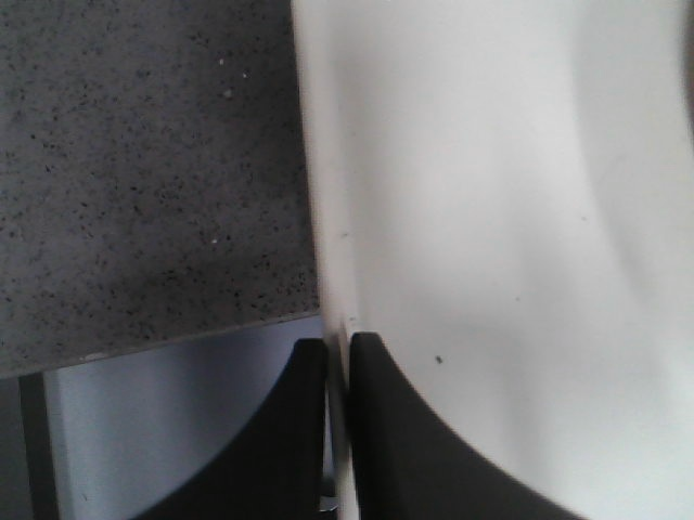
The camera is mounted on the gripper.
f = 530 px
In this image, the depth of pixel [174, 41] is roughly 0.256 meters.
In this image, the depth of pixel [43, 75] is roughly 0.250 meters.
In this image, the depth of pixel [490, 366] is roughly 0.145 meters.
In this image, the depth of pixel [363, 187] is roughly 0.152 meters.
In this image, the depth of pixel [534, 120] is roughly 0.159 meters.
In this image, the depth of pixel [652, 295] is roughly 0.158 meters.
